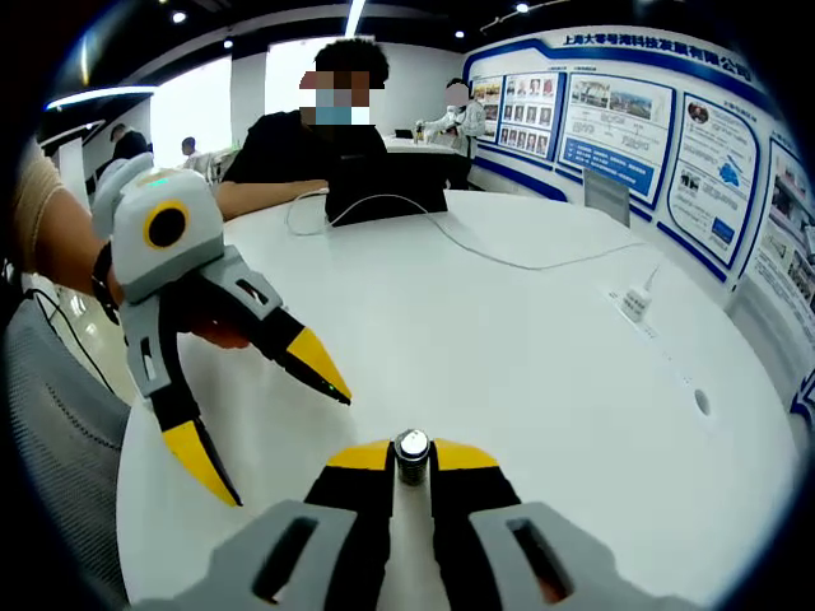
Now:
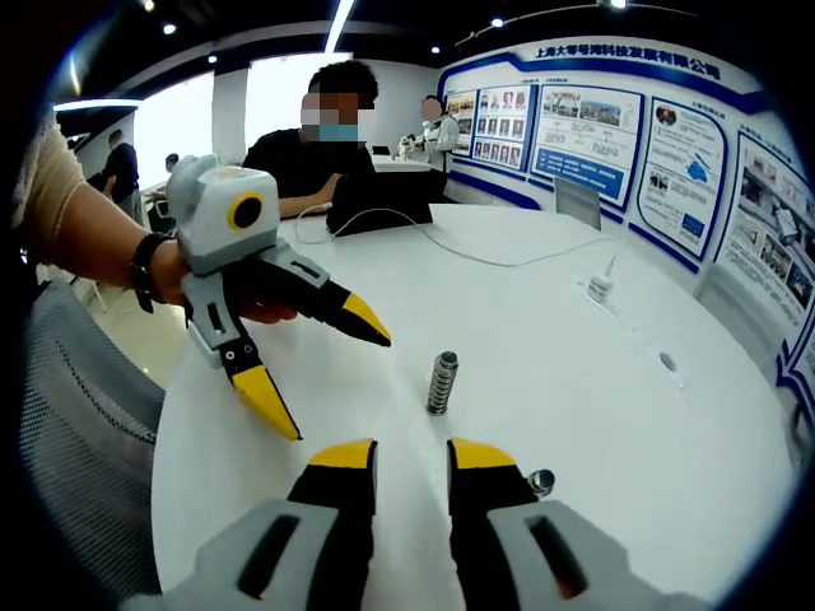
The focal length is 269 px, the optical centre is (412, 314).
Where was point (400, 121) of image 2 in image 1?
[425, 105]
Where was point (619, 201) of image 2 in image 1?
[649, 198]
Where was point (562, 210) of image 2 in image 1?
[590, 204]
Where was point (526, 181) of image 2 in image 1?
[553, 171]
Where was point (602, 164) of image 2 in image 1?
[632, 158]
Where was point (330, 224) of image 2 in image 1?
[328, 211]
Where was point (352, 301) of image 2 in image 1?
[303, 339]
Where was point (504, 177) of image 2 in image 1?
[531, 166]
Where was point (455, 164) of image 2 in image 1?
[480, 150]
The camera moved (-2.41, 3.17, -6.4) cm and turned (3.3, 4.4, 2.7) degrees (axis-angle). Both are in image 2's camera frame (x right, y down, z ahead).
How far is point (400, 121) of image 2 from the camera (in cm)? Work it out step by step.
Match in image 1: (425, 105)
Lens distortion: too large to triangulate
Depth by eye ~ 362.2 cm
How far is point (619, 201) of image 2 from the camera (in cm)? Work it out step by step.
Match in image 1: (649, 198)
Lens distortion: too large to triangulate
Depth by eye ~ 151.2 cm
